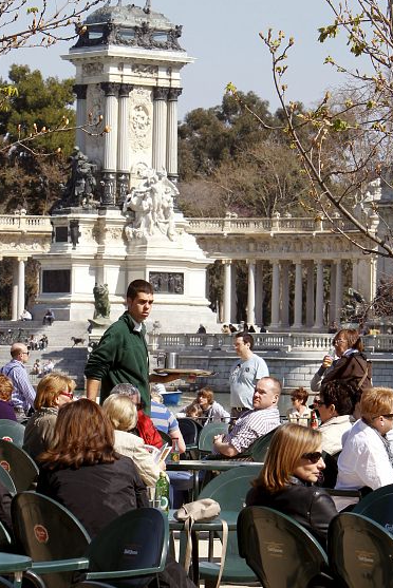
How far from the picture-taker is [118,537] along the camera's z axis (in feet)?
27.4

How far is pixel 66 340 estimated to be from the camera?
235 feet

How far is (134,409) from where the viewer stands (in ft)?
39.1

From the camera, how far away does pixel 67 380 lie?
50.4 ft

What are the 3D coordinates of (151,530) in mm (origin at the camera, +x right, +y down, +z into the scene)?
(-162, 853, 8253)

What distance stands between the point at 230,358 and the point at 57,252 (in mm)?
10413

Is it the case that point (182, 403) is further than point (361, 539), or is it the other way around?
point (182, 403)

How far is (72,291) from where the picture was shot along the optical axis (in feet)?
244

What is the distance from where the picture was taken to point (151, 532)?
325 inches

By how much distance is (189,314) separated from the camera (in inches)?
2885

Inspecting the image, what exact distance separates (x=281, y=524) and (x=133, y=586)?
762 mm

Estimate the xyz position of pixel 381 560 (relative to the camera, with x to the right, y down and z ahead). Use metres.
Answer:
(0.71, 1.01, 8.73)

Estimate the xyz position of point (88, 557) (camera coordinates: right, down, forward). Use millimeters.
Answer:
(-404, 986, 8547)

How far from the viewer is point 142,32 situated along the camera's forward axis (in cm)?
7476

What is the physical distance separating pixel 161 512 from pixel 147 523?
14 centimetres

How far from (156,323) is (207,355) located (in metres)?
3.88

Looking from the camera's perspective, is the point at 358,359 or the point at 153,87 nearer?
the point at 358,359

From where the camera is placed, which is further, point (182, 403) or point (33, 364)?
point (33, 364)

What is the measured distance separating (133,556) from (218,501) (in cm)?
410

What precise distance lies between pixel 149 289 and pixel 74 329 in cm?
5770

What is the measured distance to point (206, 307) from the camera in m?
74.6

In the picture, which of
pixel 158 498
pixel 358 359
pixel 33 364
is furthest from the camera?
pixel 33 364

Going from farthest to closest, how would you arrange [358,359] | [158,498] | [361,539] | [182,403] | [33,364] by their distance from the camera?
[33,364]
[182,403]
[358,359]
[158,498]
[361,539]
